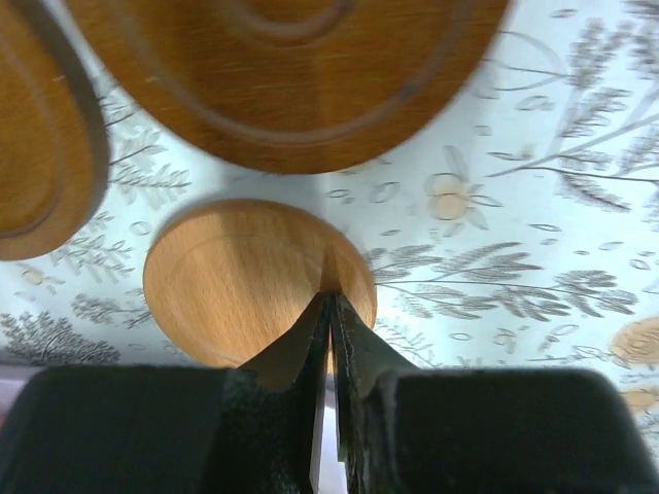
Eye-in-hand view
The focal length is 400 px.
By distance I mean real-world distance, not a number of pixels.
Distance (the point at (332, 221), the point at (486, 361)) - 93mm
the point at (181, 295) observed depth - 155mm
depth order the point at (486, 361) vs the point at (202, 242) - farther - The point at (486, 361)
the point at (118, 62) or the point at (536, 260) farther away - The point at (536, 260)
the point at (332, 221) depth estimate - 138mm
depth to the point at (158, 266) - 150mm
